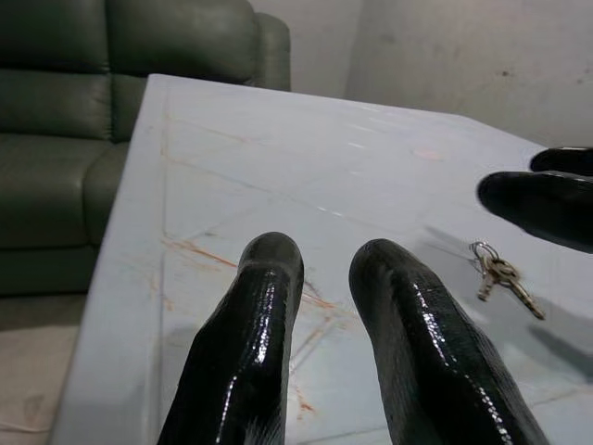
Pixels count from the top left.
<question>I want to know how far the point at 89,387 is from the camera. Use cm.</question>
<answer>The camera is 14.7 cm from the point at 89,387.</answer>
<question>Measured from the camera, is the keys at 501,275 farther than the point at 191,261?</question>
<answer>yes</answer>
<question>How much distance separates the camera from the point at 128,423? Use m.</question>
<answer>The point at 128,423 sits about 0.137 m away.</answer>
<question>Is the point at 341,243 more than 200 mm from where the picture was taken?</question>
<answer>yes</answer>
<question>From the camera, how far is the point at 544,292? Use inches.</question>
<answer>The point at 544,292 sits about 10.2 in away.</answer>
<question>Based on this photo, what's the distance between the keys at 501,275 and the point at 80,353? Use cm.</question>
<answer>About 25.8 cm.</answer>
